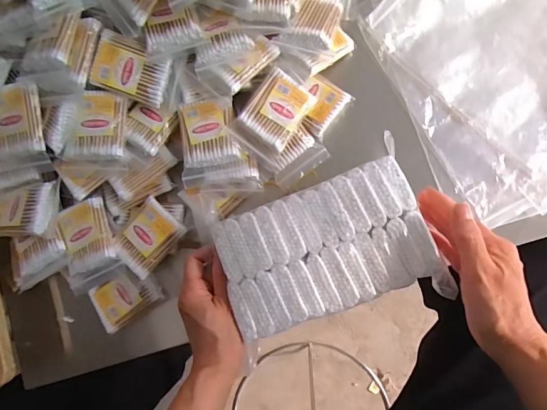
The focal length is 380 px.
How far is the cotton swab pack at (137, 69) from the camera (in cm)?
39.4
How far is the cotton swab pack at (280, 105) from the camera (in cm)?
40.0
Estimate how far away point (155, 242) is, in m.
0.402
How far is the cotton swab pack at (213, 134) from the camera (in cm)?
39.8
